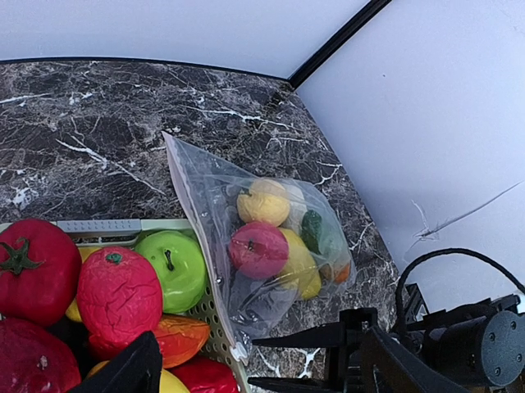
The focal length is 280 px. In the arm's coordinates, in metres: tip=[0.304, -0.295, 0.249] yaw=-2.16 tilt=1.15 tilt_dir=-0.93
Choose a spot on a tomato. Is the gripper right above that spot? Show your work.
Tomato: at (41, 261)
Going straight down, the gripper lands at: (129, 353)
Offset right in the image ≈ -0.095 m
Offset up in the image ≈ 0.040 m
Image right, in the arm's axes = (cos(yaw), sin(yaw)) = (cos(-2.16), sin(-2.16)) = (-0.556, -0.831)
Image up, in the arm's axes = (-sin(yaw), cos(yaw)) = (0.831, -0.556)
Move = offset right × image right + offset up × image up = -0.095 × (-0.556, -0.831) + 0.040 × (0.831, -0.556) = (0.086, 0.057) m
New position = tip + move = (0.304, -0.295) + (0.086, 0.057) = (0.390, -0.238) m
Length of the move = √(0.086² + 0.057²) = 0.103 m
Lined up (within 0.02 m)? 0.103 ≥ 0.02, so no
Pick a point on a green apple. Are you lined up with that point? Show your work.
Green apple: at (174, 254)
Going straight down, the gripper lands at: (129, 353)
Offset right in the image ≈ 0.007 m
Offset up in the image ≈ 0.087 m
Image right, in the arm's axes = (cos(yaw), sin(yaw)) = (cos(-2.16), sin(-2.16)) = (-0.556, -0.831)
Image up, in the arm's axes = (-sin(yaw), cos(yaw)) = (0.831, -0.556)
Move = offset right × image right + offset up × image up = 0.007 × (-0.556, -0.831) + 0.087 × (0.831, -0.556) = (0.068, -0.054) m
New position = tip + move = (0.304, -0.295) + (0.068, -0.054) = (0.372, -0.349) m
Length of the move = √(0.068² + (-0.054)²) = 0.087 m
Lined up (within 0.02 m)? 0.087 ≥ 0.02, so no
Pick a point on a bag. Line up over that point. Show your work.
Bag: at (276, 250)
Going straight down, the gripper lands at: (129, 353)
Offset right in the image ≈ 0.145 m
Offset up in the image ≈ 0.139 m
Image right, in the arm's axes = (cos(yaw), sin(yaw)) = (cos(-2.16), sin(-2.16)) = (-0.556, -0.831)
Image up, in the arm's axes = (-sin(yaw), cos(yaw)) = (0.831, -0.556)
Move = offset right × image right + offset up × image up = 0.145 × (-0.556, -0.831) + 0.139 × (0.831, -0.556) = (0.035, -0.198) m
New position = tip + move = (0.304, -0.295) + (0.035, -0.198) = (0.339, -0.493) m
Length of the move = √(0.035² + (-0.198)²) = 0.201 m
Lined up before moving (within 0.02 m)? 0.201 ≥ 0.02, so no
